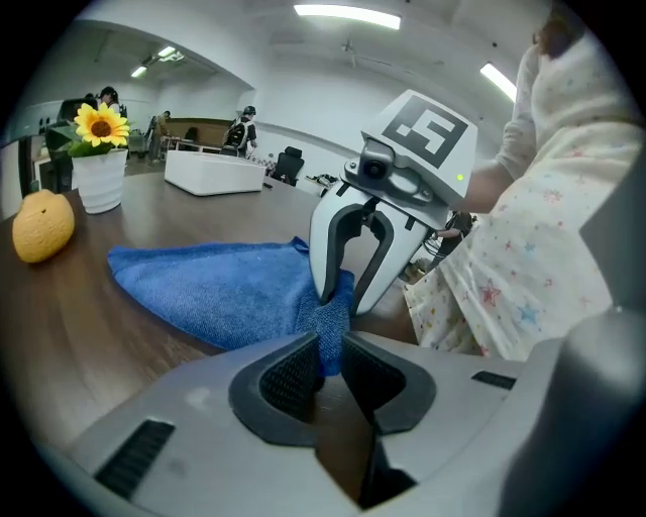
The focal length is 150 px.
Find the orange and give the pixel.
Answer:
(43, 228)

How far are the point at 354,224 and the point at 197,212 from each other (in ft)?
0.922

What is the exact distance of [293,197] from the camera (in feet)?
1.899

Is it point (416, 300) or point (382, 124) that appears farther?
point (416, 300)

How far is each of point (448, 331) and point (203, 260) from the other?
0.921 feet

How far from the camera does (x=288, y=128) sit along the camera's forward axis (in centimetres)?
230.6

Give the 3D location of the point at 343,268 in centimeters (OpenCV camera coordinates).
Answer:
(3.0, 1.7, 26.3)

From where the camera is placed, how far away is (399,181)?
107 millimetres

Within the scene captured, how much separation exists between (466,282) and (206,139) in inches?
190.16

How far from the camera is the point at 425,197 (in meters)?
0.106

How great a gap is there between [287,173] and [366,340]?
3044 millimetres

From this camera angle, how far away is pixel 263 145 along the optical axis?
2528 millimetres

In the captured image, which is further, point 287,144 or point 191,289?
point 287,144

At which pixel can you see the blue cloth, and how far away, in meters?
(217, 288), 0.125 meters

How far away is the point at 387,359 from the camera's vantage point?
6.9 centimetres

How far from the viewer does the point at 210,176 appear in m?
0.276

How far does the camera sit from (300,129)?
89.75 inches

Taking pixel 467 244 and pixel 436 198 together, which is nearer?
pixel 436 198

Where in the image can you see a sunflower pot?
(101, 162)

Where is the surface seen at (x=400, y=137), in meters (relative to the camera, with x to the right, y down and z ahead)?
(0.056, -0.091, 0.091)
